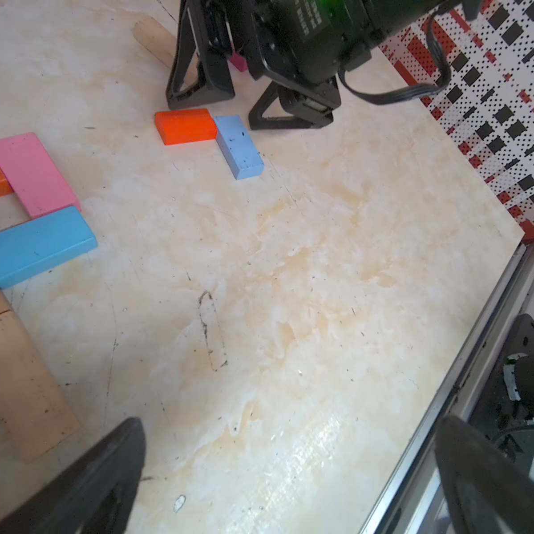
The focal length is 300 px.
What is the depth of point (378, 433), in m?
0.25
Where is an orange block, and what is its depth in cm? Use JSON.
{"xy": [185, 125], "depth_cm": 27.5}
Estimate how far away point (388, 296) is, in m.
0.32
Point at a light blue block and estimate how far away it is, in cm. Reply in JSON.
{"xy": [245, 162], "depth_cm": 28.5}
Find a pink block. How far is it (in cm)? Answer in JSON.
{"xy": [31, 173], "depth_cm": 20.4}
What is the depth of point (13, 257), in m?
0.18
